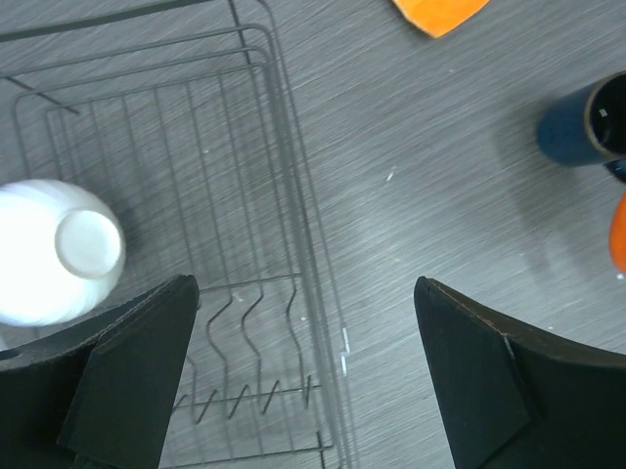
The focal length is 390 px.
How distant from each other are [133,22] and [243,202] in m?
0.20

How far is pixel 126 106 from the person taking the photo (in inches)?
14.40

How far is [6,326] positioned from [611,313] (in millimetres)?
603

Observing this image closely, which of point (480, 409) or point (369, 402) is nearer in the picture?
point (480, 409)

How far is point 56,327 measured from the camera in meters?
0.39

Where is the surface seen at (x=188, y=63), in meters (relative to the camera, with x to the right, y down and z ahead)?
(-0.119, -0.164, 0.361)

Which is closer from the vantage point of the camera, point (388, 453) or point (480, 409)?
point (480, 409)

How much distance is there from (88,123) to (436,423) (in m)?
0.45

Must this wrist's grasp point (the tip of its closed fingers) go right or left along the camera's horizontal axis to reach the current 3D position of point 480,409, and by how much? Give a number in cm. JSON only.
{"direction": "right", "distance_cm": 4.4}

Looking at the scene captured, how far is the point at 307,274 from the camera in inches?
14.63

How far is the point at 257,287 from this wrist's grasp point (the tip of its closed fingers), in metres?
0.23

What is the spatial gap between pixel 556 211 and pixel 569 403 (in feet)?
1.16

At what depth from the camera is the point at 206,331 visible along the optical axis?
380 millimetres

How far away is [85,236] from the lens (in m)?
0.28

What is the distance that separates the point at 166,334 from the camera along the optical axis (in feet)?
0.39

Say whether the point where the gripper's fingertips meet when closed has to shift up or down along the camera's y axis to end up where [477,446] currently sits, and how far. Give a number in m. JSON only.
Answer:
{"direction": "down", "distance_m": 0.034}

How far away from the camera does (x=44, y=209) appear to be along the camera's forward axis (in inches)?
10.54

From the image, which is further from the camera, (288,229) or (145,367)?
(288,229)

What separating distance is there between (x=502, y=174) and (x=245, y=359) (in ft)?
1.00

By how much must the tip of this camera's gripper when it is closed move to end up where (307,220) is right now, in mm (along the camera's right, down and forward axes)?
(-3, -34, 219)

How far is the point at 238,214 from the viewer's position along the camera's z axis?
371 mm

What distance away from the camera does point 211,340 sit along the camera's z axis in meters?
0.38

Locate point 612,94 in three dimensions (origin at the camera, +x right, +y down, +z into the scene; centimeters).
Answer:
(23.9, -11.4, 30.4)

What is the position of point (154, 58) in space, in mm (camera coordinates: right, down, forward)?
(-152, -169, 361)

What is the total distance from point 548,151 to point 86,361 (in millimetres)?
376
